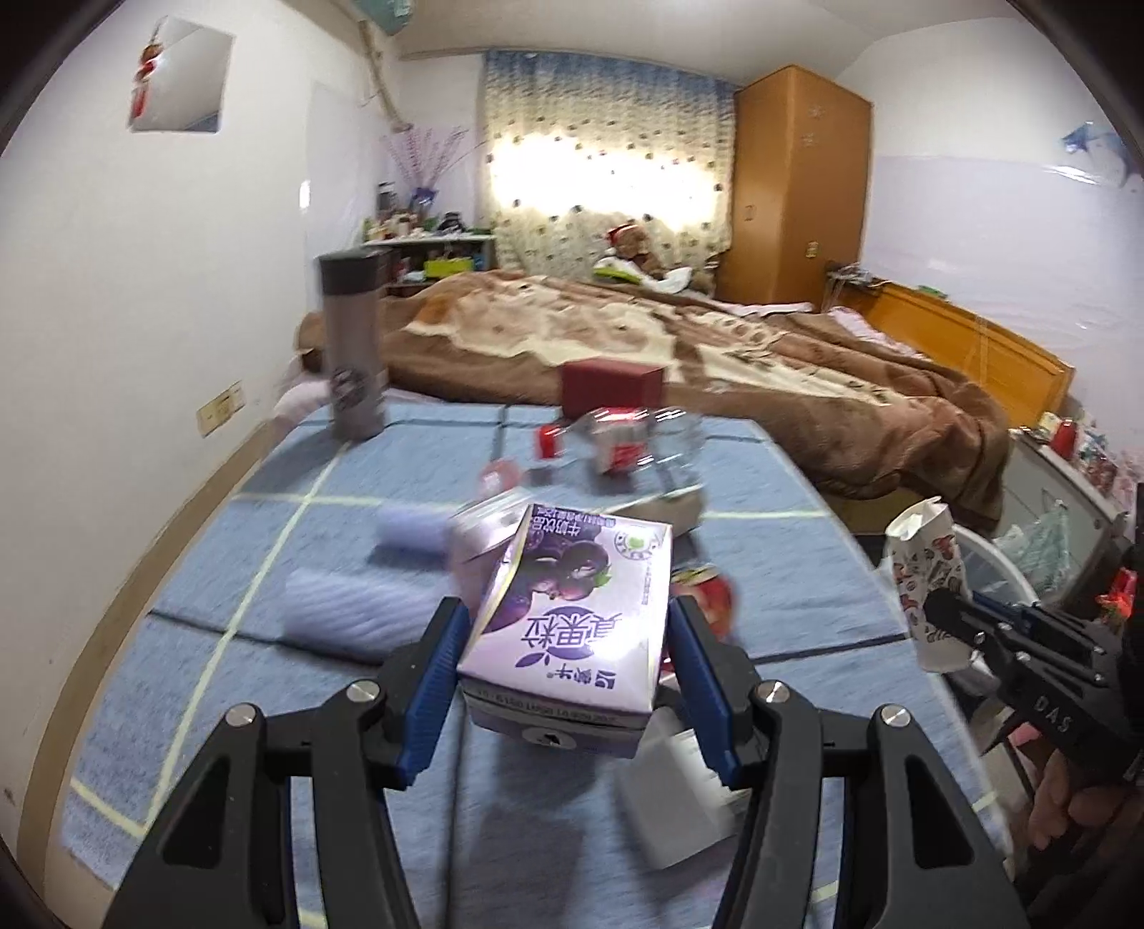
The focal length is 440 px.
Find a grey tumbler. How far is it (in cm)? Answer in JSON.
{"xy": [351, 275], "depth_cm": 33.9}
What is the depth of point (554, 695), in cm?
9.4
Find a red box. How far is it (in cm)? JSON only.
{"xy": [593, 381], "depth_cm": 45.9}
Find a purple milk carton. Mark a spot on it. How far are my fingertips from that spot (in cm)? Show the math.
Where the fingertips would meet: at (565, 608), depth ≈ 13.1 cm
Purple milk carton: at (562, 656), depth ≈ 10.3 cm
Ahead = object depth − fingertip depth = 10.3 − 13.1 = -2.8 cm
Right of the fingertips ≈ -0.1 cm
Down from the fingertips ≈ 0.5 cm
Total distance = √(ahead² + right² + down²) = √((-2.8)² + (-0.1)² + 0.5²) = 2.8 cm
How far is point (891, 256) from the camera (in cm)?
146.3
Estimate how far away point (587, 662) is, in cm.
10.2
